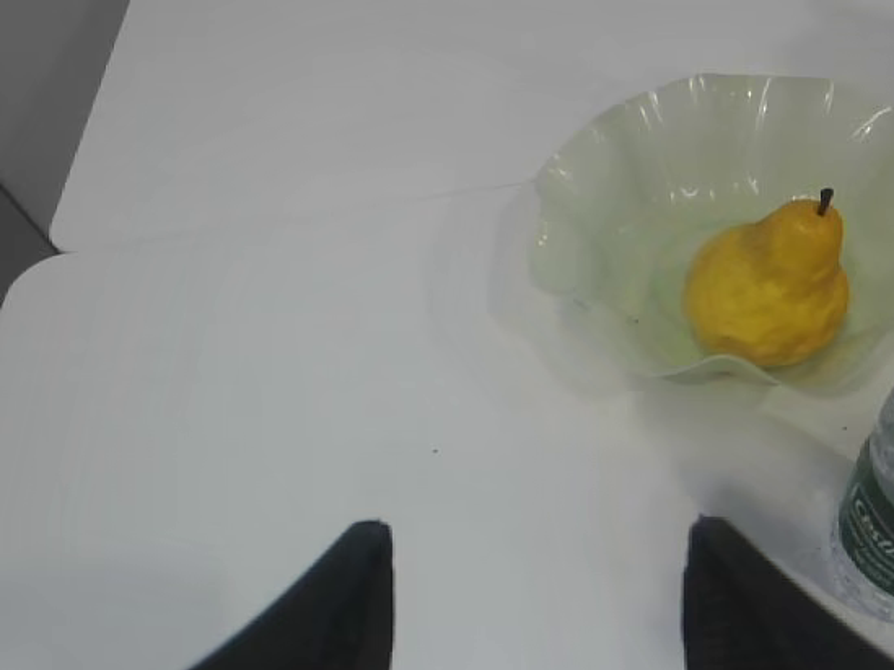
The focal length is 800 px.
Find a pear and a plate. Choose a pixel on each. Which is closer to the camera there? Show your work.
Pear: at (769, 290), depth: about 35.2 cm
Plate: at (608, 196), depth: about 45.0 cm
Comparison: 35.2 < 45.0
Closer to the camera: pear
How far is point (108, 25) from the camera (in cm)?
98.7
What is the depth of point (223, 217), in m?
0.516
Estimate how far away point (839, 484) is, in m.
0.356
